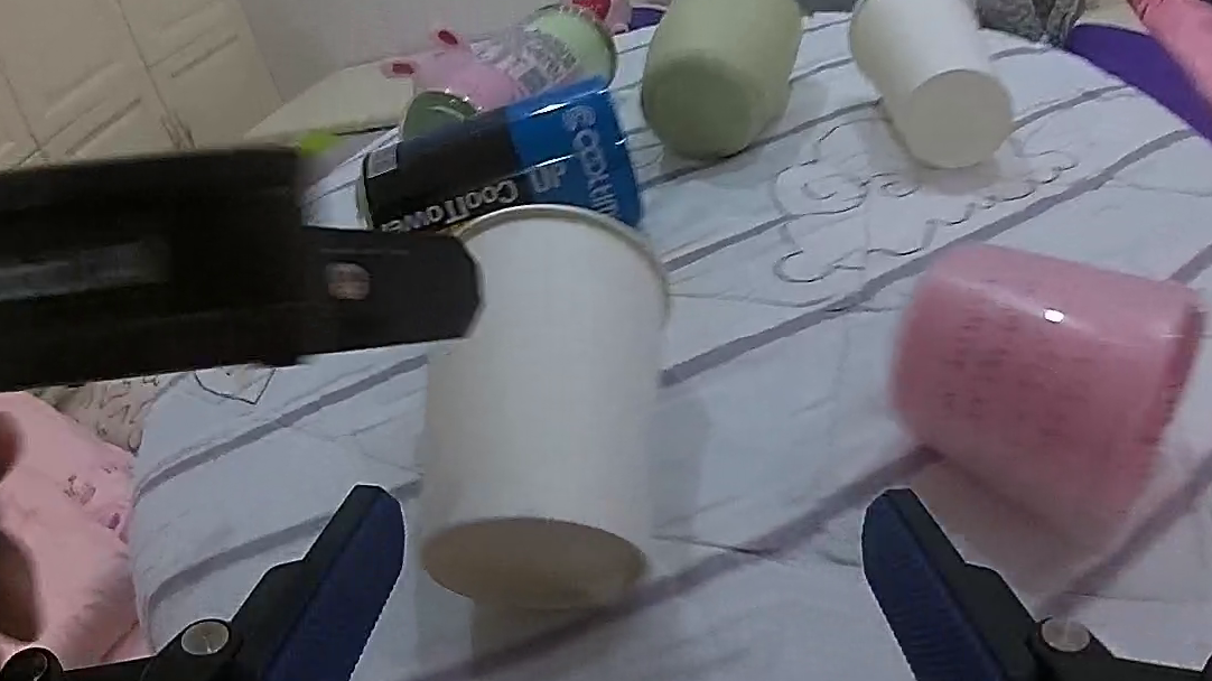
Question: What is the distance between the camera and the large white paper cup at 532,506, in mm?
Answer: Roughly 132 millimeters.

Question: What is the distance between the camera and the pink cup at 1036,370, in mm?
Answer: Roughly 129 millimeters.

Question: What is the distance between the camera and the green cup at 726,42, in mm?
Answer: Roughly 304 millimeters.

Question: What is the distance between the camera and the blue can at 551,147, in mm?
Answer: Roughly 259 millimeters.

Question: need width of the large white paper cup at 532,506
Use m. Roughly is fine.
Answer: I'd put it at 0.05 meters.

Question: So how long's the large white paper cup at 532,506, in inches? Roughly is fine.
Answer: Looks like 4 inches.

